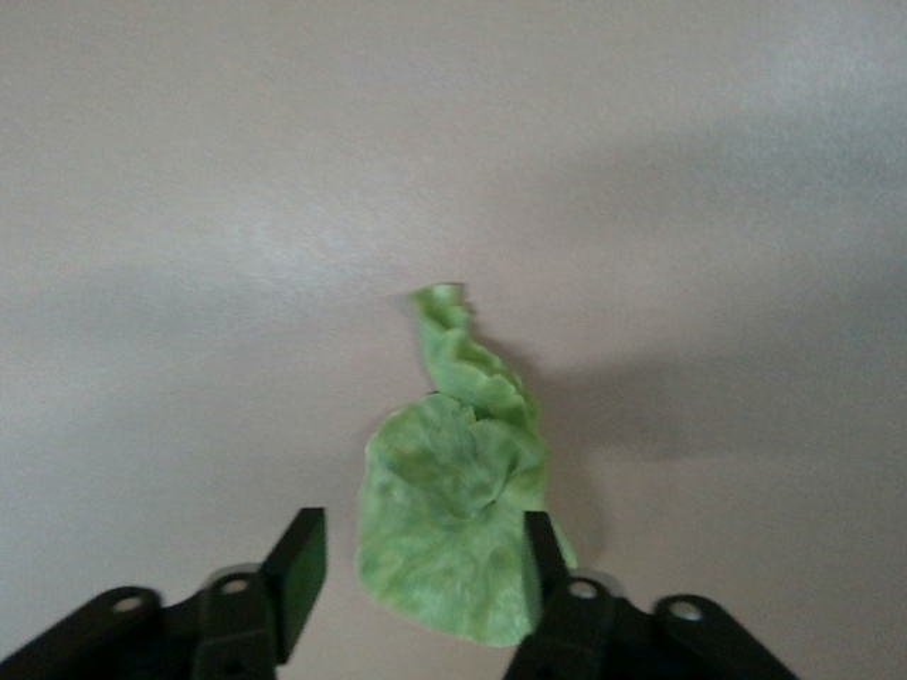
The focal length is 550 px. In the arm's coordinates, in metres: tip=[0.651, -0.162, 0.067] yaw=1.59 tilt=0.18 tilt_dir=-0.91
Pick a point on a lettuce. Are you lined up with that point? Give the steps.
Lettuce: pixel (461, 505)
Going straight down, the gripper lands at: (453, 471)
Error right in the picture ≈ 0.002 m
Error up in the picture ≈ -0.018 m
Picture right, in the arm's axes = (cos(yaw), sin(yaw)) = (cos(1.59), sin(1.59)) = (-0.019, 1.000)
Picture up, in the arm's axes = (-sin(yaw), cos(yaw)) = (-1.000, -0.019)
Move = error right × picture right + error up × picture up = 0.002 × (-0.019, 1.000) + (-0.018) × (-1.000, -0.019) = (0.018, 0.002) m
New position = tip + move = (0.651, -0.162) + (0.018, 0.002) = (0.669, -0.160) m
Distance to move = √(0.018² + 0.002²) = 0.018 m
Lined up (within 0.02 m)? 0.018 < 0.02, so yes
